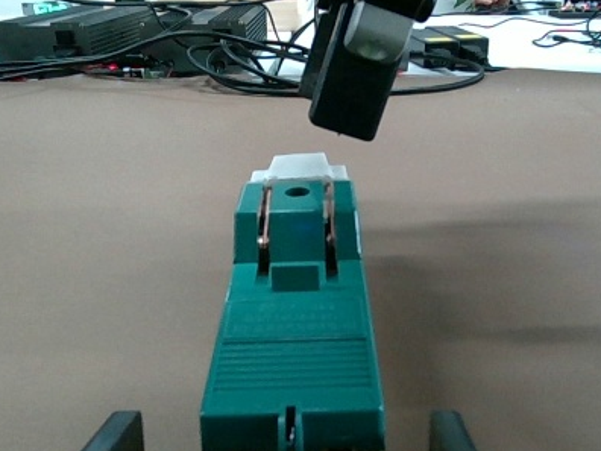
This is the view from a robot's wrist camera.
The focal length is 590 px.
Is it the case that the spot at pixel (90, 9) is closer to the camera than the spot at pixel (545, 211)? no
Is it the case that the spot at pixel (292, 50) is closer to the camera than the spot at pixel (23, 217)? no
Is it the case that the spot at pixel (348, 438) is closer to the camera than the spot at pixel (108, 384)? yes
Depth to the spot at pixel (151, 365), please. In this image, the depth of the spot at pixel (151, 365) is roughly 7.9 inches.
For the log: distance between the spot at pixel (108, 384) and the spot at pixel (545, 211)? The distance of the spot at pixel (108, 384) from the spot at pixel (545, 211) is about 8.9 inches.
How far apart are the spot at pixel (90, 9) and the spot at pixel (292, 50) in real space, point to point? A string stretched from the spot at pixel (90, 9) to the spot at pixel (292, 50) would measure 12.6 inches.
